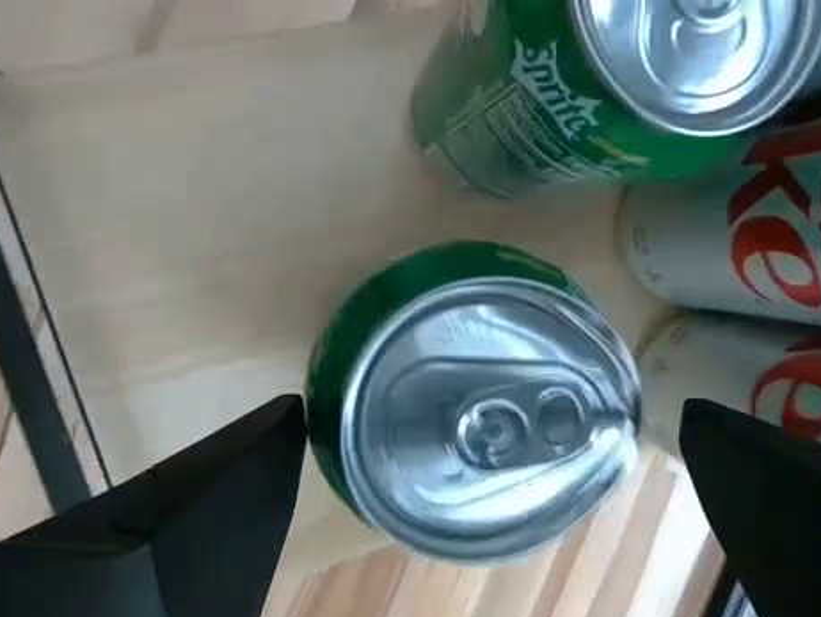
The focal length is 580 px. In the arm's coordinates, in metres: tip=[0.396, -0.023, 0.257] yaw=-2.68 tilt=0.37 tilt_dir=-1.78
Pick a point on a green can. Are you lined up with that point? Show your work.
Green can: pixel (478, 400)
Going straight down, the gripper lands at: (509, 417)
Error right in the image ≈ -0.007 m
Error up in the image ≈ 0.004 m
Image right, in the arm's axes = (cos(yaw), sin(yaw)) = (cos(-2.68), sin(-2.68)) = (-0.895, -0.445)
Image up, in the arm's axes = (-sin(yaw), cos(yaw)) = (0.445, -0.895)
Move = error right · image right + error up · image up = -0.007 · (-0.895, -0.445) + 0.004 · (0.445, -0.895) = (0.008, 0.000) m
Goal = tip + move = (0.396, -0.023) + (0.008, 0.000) = (0.404, -0.023) m
Distance to move = √(0.008² + 0.000²) = 0.008 m
Lined up (within 0.02 m)? 0.008 < 0.02, so yes
